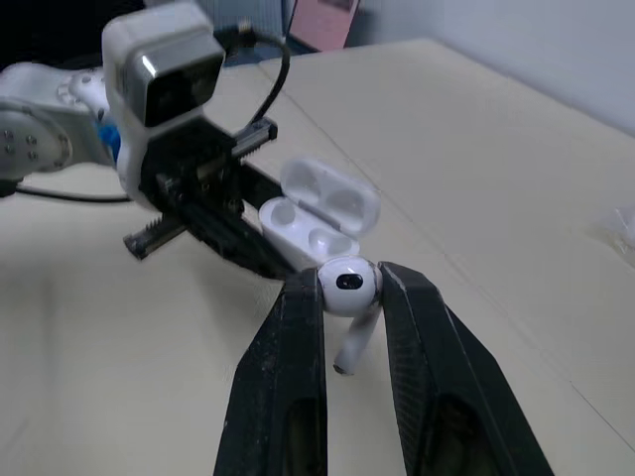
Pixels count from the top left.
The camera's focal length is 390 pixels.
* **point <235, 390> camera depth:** 6.3 cm
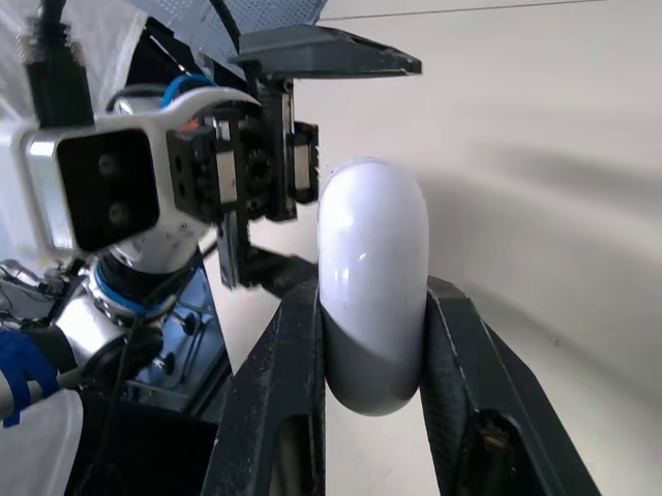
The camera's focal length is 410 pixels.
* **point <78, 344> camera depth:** 28.9 cm
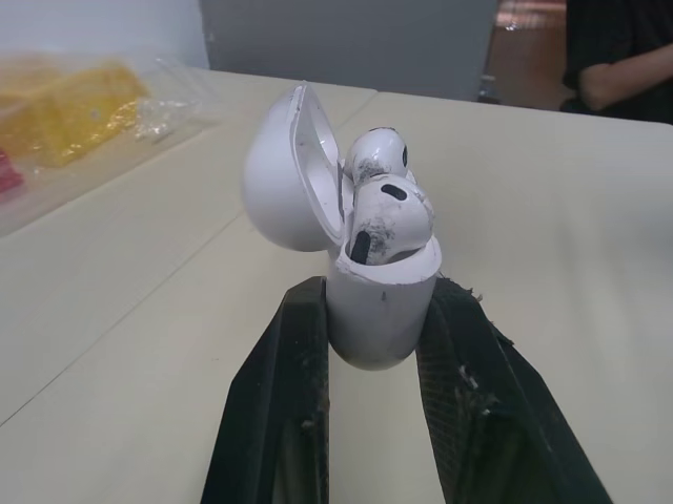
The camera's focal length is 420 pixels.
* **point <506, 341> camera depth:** 6.7 cm
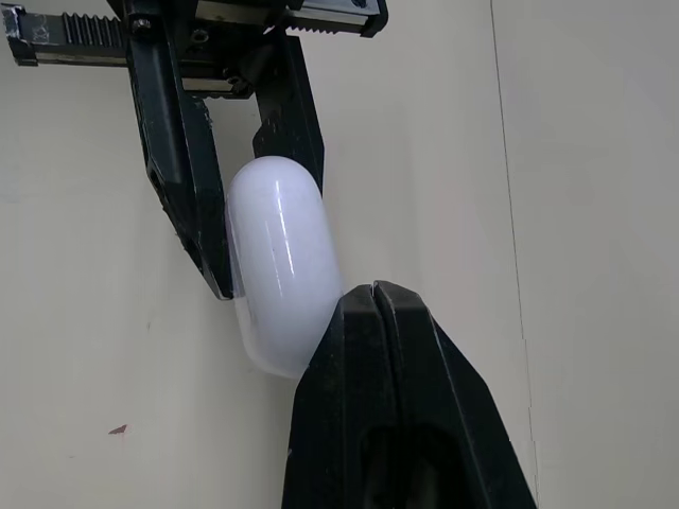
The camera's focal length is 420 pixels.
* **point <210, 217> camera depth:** 10.7 cm
